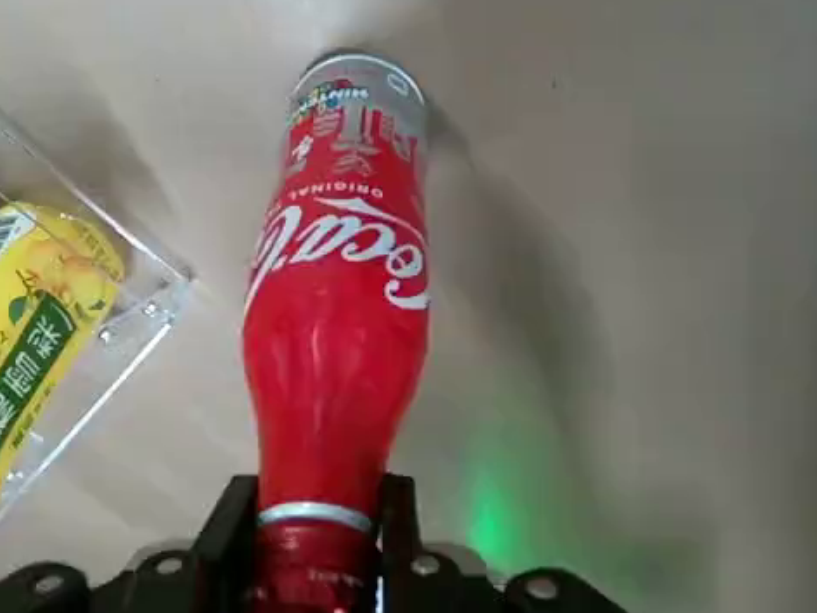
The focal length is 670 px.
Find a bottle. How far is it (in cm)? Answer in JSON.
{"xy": [334, 361], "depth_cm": 14.5}
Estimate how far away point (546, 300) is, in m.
0.315
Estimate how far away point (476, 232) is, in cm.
29.3
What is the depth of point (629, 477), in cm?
40.9
